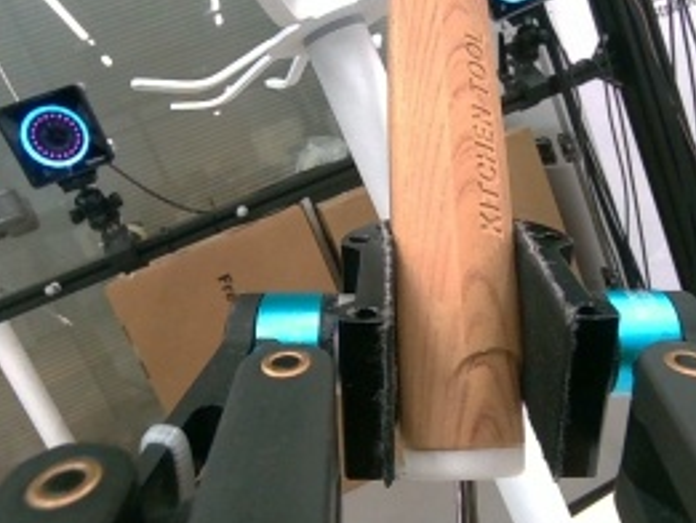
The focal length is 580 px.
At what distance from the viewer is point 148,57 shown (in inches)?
96.74

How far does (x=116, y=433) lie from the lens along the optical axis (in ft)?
8.269

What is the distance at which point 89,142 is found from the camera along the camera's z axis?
93.1 cm

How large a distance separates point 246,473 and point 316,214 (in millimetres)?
1901

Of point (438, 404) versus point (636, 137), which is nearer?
point (438, 404)

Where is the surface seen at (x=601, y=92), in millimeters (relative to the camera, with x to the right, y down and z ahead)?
(685, -458, 1505)

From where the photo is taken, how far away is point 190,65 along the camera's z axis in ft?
8.181

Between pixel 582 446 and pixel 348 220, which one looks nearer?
pixel 582 446

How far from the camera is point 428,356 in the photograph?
0.093 metres

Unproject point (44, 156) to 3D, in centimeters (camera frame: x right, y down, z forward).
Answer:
(-46.0, -16.1, 91.2)

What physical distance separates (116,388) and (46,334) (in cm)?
34.5

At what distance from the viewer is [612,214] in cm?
118.4

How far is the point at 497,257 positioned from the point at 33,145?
37.88 inches

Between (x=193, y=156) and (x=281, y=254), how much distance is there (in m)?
0.958

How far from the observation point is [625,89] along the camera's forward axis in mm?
1159

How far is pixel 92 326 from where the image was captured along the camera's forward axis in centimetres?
243.5

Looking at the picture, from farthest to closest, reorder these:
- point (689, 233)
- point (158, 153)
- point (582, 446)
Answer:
point (158, 153)
point (689, 233)
point (582, 446)

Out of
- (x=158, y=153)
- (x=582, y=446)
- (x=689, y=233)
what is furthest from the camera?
(x=158, y=153)

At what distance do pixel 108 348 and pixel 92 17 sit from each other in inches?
52.97

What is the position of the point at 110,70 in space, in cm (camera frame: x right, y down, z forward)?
(-96.8, -78.5, 243.7)

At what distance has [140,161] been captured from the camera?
8.220 feet

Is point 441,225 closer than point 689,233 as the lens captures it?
Yes
